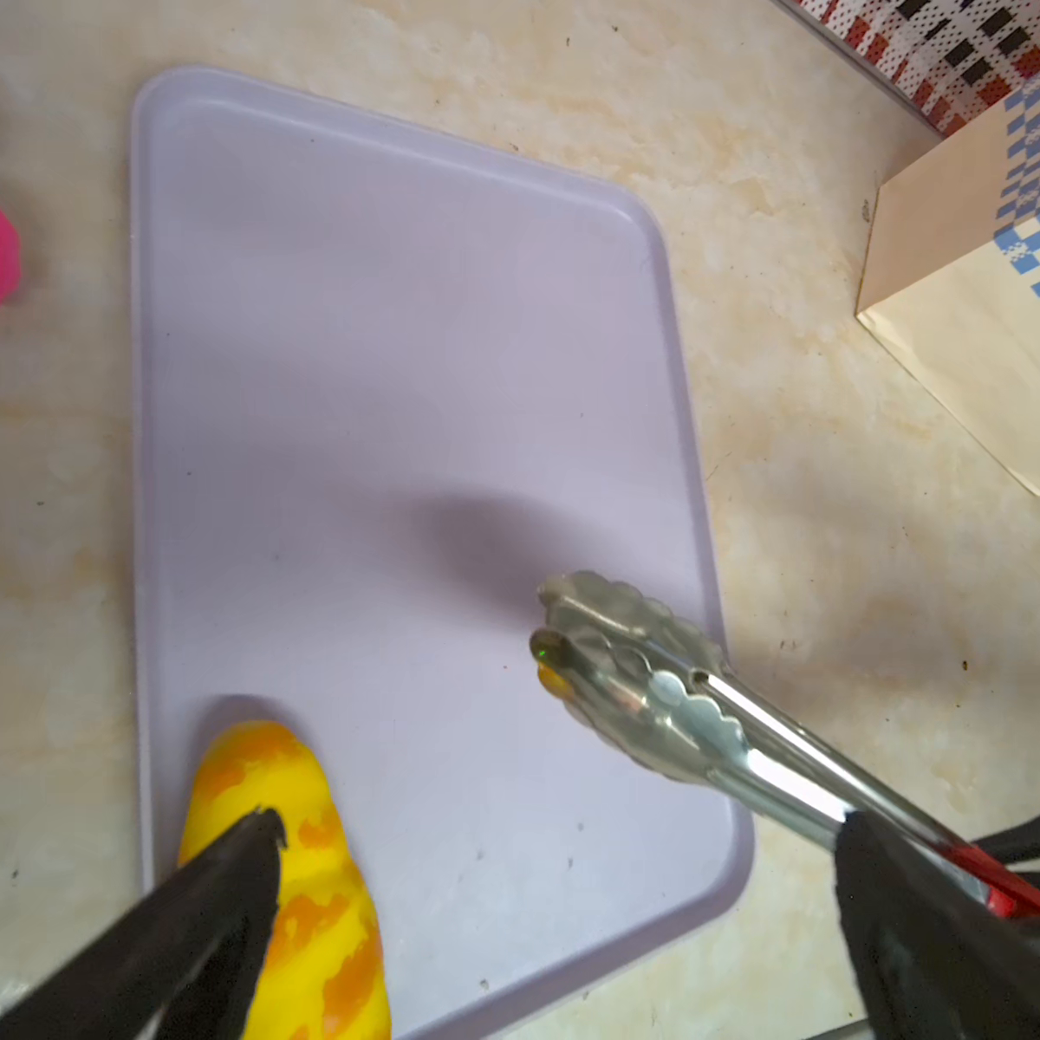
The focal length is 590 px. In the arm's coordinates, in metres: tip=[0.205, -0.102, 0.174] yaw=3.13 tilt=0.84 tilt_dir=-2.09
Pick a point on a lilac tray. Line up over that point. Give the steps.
Lilac tray: pixel (416, 406)
Going straight down, the gripper lands at: (354, 742)
Error right in the picture ≈ 0.017 m
Error up in the picture ≈ 0.137 m
Picture right, in the arm's axes = (cos(yaw), sin(yaw)) = (cos(3.13), sin(3.13)) = (-1.000, 0.012)
Picture up, in the arm's axes = (-sin(yaw), cos(yaw)) = (-0.012, -1.000)
Move = error right × picture right + error up × picture up = 0.017 × (-1.000, 0.012) + 0.137 × (-0.012, -1.000) = (-0.019, -0.137) m
Target = tip + move = (0.205, -0.102) + (-0.019, -0.137) = (0.186, -0.239) m
Distance to move = √((-0.019)² + (-0.137)²) = 0.138 m
Already lined up (within 0.02 m)? 0.138 ≥ 0.02, so no
